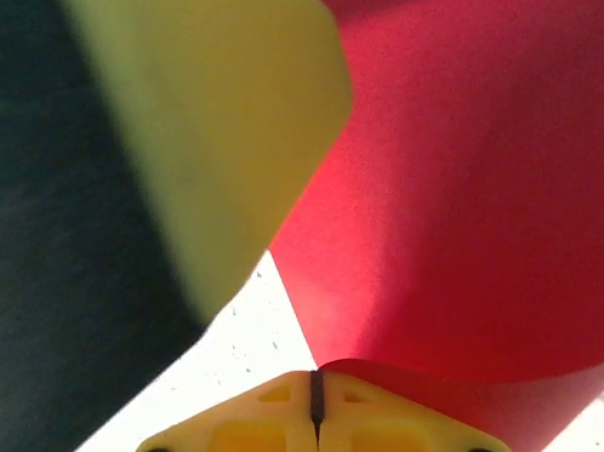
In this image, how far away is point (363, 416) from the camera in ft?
0.236

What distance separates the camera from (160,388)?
196 mm

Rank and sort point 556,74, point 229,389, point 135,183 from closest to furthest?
point 135,183 < point 556,74 < point 229,389

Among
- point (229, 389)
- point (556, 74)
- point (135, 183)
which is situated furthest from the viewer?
point (229, 389)

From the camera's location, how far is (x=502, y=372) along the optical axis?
88 mm

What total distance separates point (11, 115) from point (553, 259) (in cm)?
8.0

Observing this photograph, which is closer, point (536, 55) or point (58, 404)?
point (58, 404)

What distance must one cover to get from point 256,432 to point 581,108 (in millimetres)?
70

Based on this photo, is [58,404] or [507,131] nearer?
[58,404]

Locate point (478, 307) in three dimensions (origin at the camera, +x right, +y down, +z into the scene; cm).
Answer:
(3.3, 1.5, 8.9)

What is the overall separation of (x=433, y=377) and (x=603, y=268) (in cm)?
3.4

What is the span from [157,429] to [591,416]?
17.9 centimetres

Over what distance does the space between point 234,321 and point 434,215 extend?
0.269 ft

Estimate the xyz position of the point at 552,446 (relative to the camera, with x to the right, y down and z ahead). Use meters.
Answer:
(0.052, 0.046, 0.097)

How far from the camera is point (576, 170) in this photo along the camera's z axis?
7.4 cm

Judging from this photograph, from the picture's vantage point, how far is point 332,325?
0.352 ft

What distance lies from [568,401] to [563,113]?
0.054 meters

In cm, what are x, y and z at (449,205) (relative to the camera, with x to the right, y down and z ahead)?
(2.8, -0.4, 8.8)

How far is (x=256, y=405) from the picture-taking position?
0.248ft

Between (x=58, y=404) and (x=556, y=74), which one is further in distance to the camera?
(x=556, y=74)

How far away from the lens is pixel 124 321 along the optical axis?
4.0cm

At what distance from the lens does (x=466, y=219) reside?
0.087m

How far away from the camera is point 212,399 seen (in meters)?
0.173
